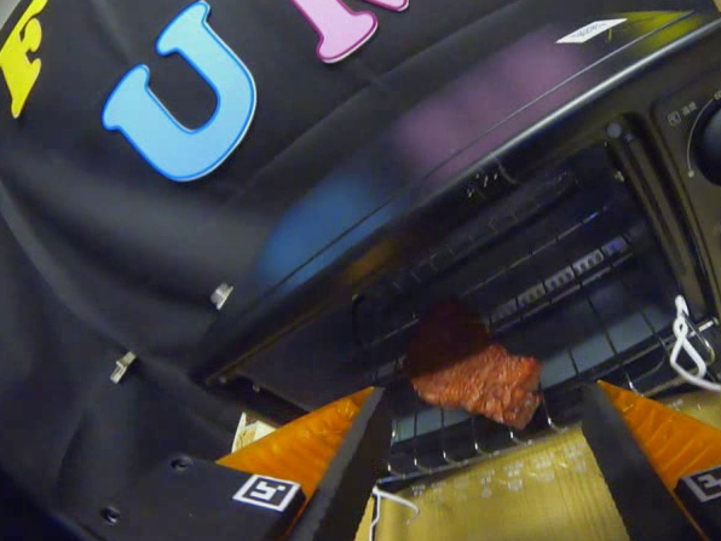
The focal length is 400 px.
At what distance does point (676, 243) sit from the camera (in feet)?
0.383

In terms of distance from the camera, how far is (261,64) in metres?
0.580

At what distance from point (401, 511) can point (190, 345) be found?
2.487ft

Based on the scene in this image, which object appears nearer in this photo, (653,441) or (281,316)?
(653,441)

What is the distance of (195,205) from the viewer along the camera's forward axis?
0.731 metres

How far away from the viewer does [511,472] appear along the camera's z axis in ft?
0.714

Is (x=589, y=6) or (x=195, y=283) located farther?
(x=195, y=283)

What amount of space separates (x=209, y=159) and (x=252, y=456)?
0.695m

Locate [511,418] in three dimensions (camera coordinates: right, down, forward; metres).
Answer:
(0.069, 0.086, 0.174)

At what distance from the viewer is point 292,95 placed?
605 mm

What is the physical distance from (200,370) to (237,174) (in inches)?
22.33

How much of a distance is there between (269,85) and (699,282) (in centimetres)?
67.5

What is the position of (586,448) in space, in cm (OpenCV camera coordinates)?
(12.4, 12.9, 18.9)

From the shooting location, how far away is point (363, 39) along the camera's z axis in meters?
0.537

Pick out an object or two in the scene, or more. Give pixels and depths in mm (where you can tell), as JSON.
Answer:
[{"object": "black toaster oven", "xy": [528, 144], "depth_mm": 101}, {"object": "wire rack", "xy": [565, 349]}]

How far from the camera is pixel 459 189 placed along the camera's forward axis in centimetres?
11.3

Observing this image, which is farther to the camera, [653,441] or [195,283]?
[195,283]

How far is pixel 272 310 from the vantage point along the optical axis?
6.47 inches
